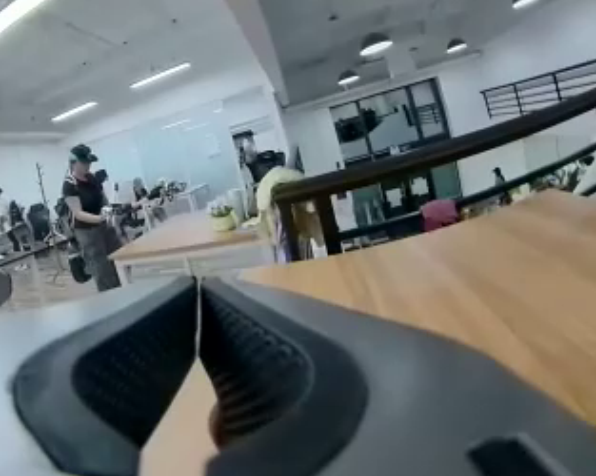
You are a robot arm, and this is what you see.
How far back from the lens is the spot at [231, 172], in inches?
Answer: 208.2 inches
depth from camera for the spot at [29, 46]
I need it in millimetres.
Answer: 2298 millimetres
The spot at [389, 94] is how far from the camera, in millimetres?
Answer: 6466 millimetres
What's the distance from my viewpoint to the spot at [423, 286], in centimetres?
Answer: 76.4 centimetres
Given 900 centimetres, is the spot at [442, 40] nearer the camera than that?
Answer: Yes
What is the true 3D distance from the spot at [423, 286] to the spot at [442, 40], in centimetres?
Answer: 727.0 centimetres
